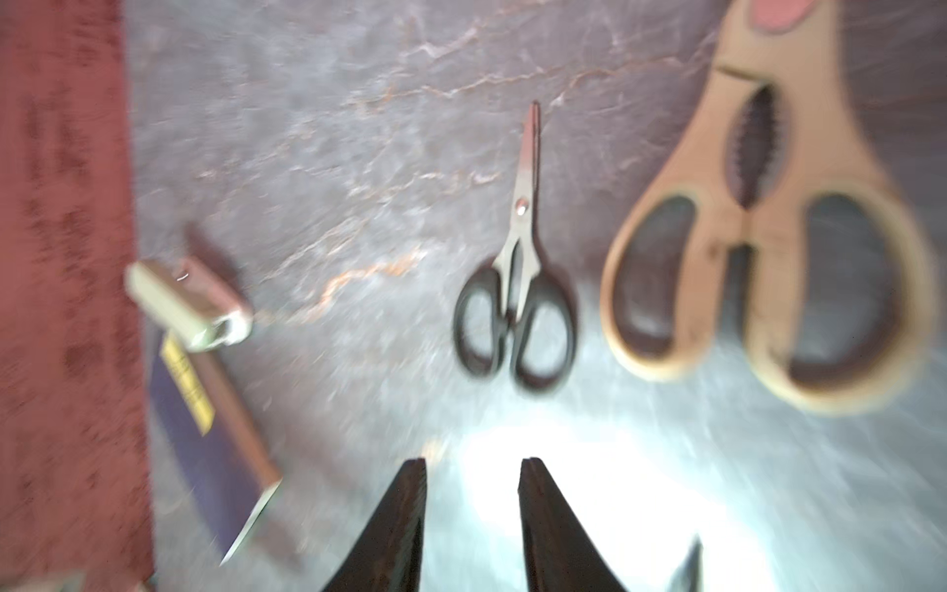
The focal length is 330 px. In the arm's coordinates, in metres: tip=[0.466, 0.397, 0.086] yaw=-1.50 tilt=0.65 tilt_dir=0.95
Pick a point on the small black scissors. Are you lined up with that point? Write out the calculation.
Small black scissors: at (514, 307)
Spot straight below the gripper: (545, 400)
Error right in the picture ≈ -0.015 m
Error up in the picture ≈ 0.040 m
Picture right, in the arm's axes = (cos(yaw), sin(yaw)) = (cos(-1.50), sin(-1.50)) = (0.071, -0.997)
Picture up, in the arm's axes = (-sin(yaw), cos(yaw)) = (0.997, 0.071)
Move = error right × picture right + error up × picture up = -0.015 × (0.071, -0.997) + 0.040 × (0.997, 0.071) = (0.039, 0.018) m
Target = tip + move = (0.466, 0.397) + (0.039, 0.018) = (0.505, 0.415) m
Length of the move = √(0.039² + 0.018²) = 0.043 m
Lined up (within 0.02 m)? 0.043 ≥ 0.02, so no
